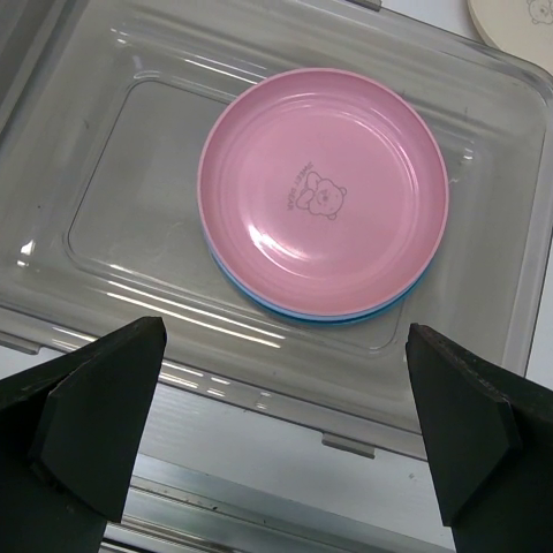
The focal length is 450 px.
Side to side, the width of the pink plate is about 19.2 cm.
